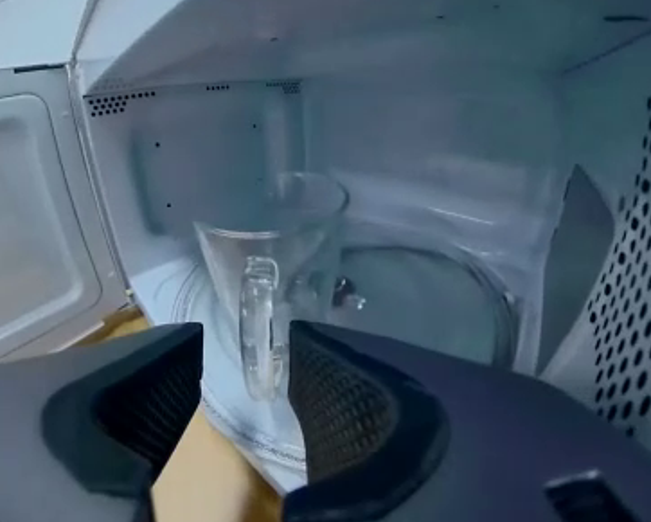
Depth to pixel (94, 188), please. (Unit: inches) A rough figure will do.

I'd say 7 in.

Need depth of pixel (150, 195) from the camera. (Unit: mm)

Roughly 216 mm.

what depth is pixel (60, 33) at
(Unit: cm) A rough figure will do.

Maybe 80 cm.

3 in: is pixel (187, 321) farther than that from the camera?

yes

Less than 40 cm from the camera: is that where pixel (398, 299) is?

yes

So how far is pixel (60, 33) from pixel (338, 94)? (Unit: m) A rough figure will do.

It's about 2.18 m.

